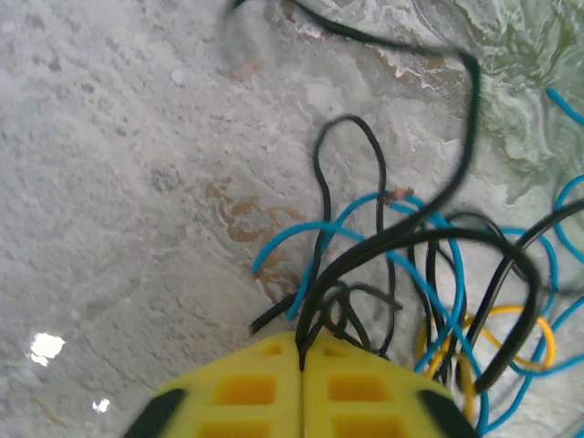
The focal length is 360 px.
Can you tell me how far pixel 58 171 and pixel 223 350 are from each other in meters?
0.061

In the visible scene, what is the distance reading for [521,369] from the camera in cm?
12.1

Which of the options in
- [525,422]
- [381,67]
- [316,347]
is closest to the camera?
[316,347]

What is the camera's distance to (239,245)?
3.78 inches

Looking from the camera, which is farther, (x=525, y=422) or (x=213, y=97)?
(x=525, y=422)

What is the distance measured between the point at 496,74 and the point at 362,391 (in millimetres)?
102

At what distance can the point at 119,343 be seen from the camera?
90 millimetres

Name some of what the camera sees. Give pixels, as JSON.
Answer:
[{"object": "black cable", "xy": [365, 246]}]

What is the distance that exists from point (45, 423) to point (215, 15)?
0.110m

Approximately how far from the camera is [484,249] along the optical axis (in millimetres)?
115

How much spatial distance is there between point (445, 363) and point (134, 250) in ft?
0.307

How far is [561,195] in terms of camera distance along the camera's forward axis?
121 mm

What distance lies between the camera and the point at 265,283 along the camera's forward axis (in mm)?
99

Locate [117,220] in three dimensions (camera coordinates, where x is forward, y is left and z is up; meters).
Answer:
(0.088, 0.044, 0.000)

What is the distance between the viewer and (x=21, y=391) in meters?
0.086

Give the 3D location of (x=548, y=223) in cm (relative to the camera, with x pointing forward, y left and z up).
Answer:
(12.0, -8.6, -0.1)

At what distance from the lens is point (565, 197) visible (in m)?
0.122
